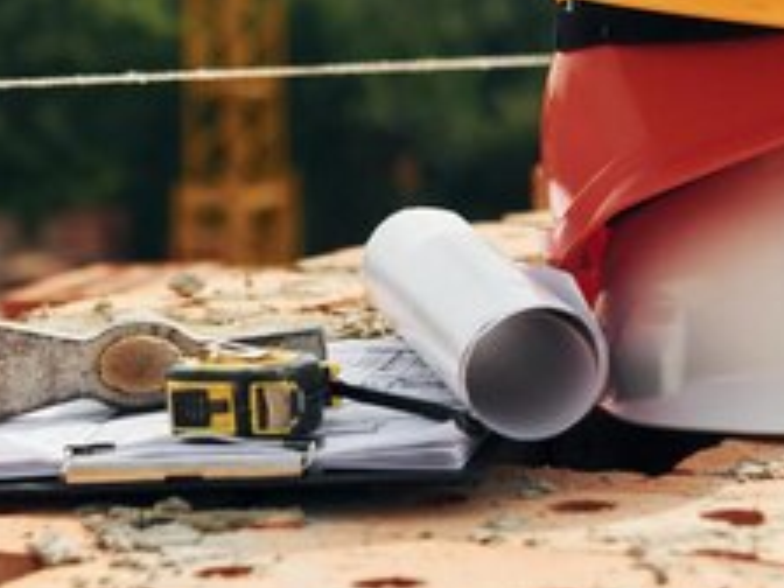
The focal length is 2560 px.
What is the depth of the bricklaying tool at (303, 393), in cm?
246.5
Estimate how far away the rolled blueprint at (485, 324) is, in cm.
259.8
